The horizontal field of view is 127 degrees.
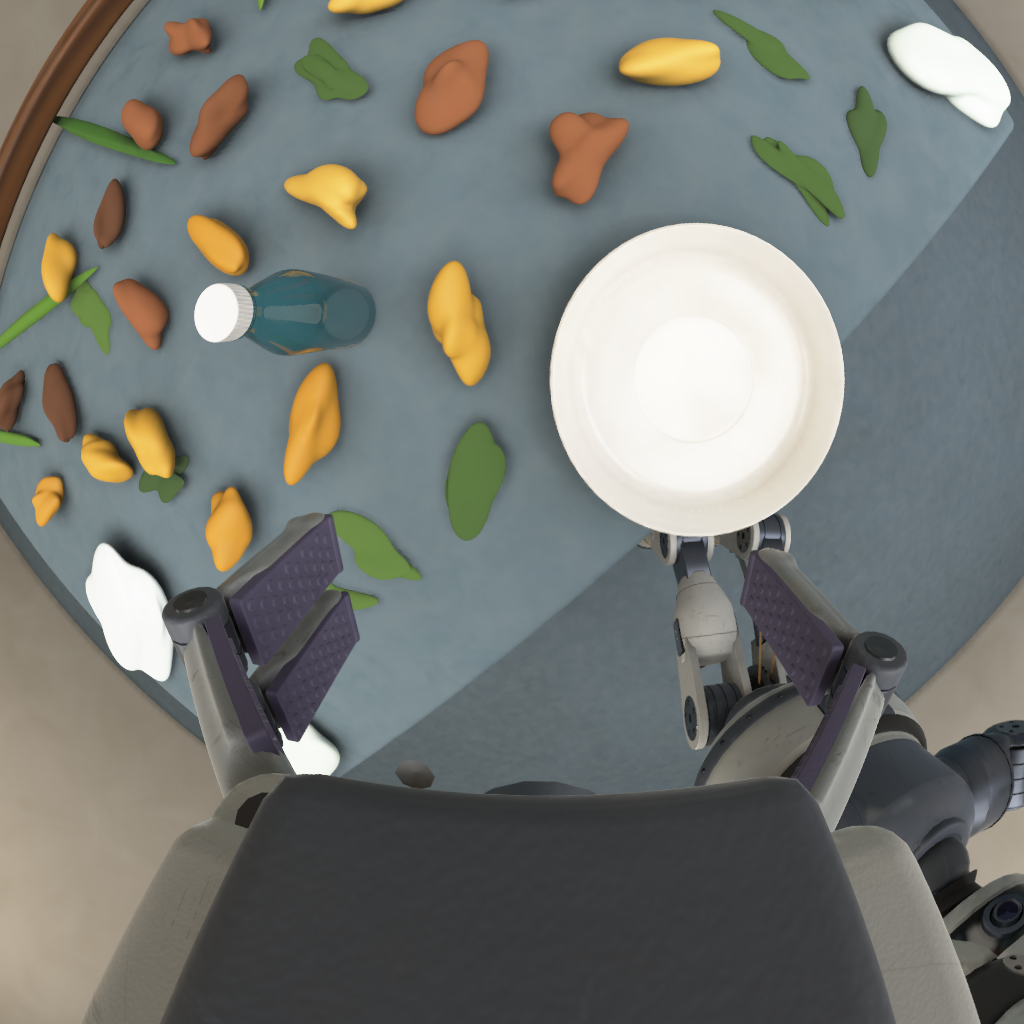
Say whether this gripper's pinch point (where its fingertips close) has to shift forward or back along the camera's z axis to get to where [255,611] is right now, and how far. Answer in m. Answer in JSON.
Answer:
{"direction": "back", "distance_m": 0.043}

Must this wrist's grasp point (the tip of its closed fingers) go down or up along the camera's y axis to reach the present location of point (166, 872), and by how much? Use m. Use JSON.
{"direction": "down", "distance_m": 0.016}

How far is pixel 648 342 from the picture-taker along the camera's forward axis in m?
0.367

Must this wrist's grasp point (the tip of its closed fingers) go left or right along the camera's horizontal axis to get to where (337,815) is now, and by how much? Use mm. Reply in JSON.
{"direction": "left", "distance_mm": 18}

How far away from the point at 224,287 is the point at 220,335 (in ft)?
0.089

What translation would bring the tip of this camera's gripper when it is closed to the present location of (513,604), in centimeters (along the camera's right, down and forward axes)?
(-0.8, 7.7, 35.0)

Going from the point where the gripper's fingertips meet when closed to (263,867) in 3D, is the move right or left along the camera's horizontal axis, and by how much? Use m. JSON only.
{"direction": "left", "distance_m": 0.021}

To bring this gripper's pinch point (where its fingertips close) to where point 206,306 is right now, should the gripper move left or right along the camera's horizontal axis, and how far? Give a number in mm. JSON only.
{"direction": "left", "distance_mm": 180}

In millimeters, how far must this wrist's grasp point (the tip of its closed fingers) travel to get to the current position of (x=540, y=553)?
326

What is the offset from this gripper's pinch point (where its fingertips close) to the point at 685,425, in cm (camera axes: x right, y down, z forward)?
(14.6, -9.8, 26.1)

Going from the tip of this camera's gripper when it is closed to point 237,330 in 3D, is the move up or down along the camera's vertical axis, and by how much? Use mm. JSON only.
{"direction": "up", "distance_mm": 121}

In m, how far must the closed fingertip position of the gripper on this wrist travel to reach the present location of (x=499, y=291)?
0.315

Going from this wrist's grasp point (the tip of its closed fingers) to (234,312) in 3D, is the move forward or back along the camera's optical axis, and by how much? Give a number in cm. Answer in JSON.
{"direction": "forward", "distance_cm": 7.2}

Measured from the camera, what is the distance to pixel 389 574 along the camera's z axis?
1.524 feet

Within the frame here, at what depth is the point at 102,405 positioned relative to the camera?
42.2 centimetres

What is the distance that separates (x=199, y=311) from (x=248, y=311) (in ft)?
0.101

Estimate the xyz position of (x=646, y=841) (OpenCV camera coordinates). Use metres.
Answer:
(0.006, 0.015, 0.017)

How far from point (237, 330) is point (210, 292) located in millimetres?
29

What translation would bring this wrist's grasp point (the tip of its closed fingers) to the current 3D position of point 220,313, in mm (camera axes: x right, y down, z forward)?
(-169, -129, 72)

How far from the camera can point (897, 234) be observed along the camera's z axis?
0.299 m
